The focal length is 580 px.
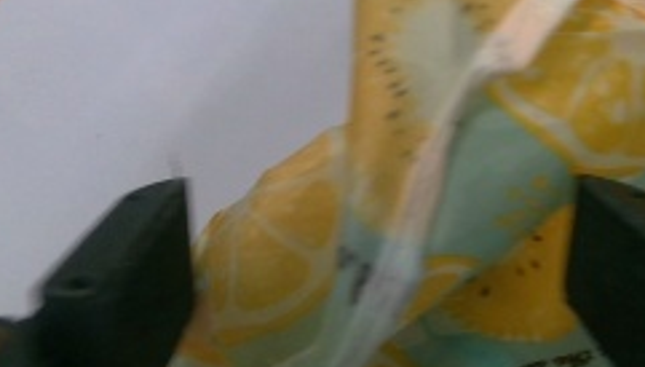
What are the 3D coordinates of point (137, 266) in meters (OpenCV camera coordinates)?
(-0.024, 0.011, 0.075)

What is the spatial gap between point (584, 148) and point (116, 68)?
231mm

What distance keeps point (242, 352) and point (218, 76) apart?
0.579 feet

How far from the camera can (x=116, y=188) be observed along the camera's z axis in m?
0.242

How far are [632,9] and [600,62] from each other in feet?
0.043

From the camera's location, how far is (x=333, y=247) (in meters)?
0.098

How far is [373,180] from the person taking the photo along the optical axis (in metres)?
0.094

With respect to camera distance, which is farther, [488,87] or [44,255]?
[44,255]

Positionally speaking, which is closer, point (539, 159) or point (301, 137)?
point (539, 159)

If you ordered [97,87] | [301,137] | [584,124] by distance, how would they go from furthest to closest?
[97,87] → [301,137] → [584,124]

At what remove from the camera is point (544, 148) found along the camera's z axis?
3.63 inches

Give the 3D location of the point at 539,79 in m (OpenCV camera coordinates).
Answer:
(0.035, -0.017, 0.095)

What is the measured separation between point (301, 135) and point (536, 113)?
0.489 feet

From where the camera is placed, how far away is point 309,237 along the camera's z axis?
0.098 m

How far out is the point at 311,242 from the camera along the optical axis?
0.098 m

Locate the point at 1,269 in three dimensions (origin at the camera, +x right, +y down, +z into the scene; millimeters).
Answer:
(-132, 35, 237)

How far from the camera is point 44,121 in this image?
0.266m

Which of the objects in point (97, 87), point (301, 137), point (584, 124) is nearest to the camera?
point (584, 124)

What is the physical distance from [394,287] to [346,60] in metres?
0.170

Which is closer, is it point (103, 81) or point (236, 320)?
point (236, 320)

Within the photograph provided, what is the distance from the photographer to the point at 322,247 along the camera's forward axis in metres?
0.098

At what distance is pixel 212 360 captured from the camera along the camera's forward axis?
0.339 ft
